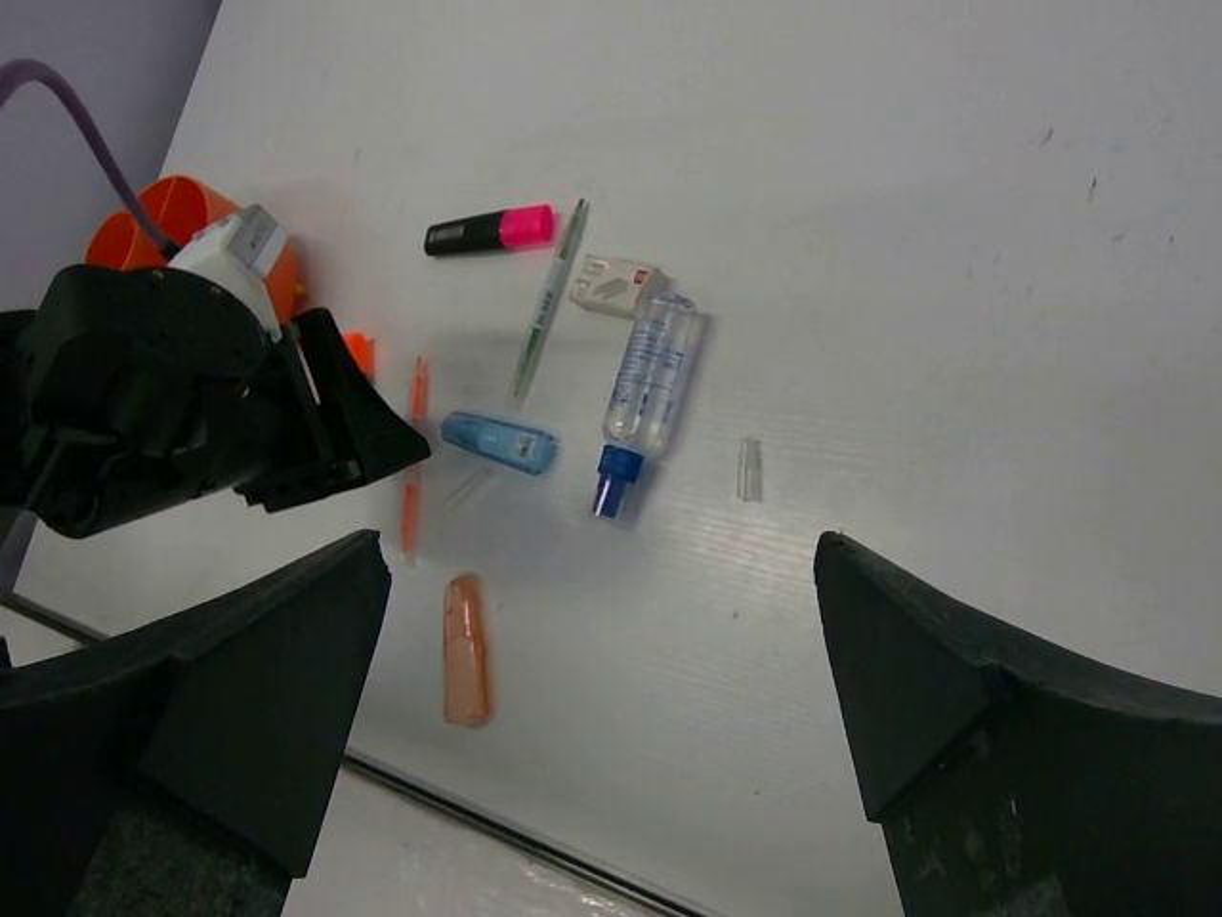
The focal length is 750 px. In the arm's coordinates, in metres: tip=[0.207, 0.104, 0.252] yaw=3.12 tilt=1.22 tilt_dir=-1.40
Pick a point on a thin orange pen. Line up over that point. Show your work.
Thin orange pen: pixel (417, 400)
Going straight down, the gripper lands at: (855, 626)
Error right in the image ≈ -0.281 m
Error up in the image ≈ 0.160 m
Image right, in the arm's axes = (cos(yaw), sin(yaw)) = (cos(3.12), sin(3.12)) = (-1.000, 0.022)
Image up, in the arm's axes = (-sin(yaw), cos(yaw)) = (-0.022, -1.000)
Move = error right × image right + error up × image up = -0.281 × (-1.000, 0.022) + 0.160 × (-0.022, -1.000) = (0.277, -0.166) m
Goal = tip + move = (0.207, 0.104) + (0.277, -0.166) = (0.484, -0.062) m
Length of the move = √(0.277² + (-0.166)²) = 0.323 m
Already lined up (within 0.02 m)? 0.323 ≥ 0.02, so no
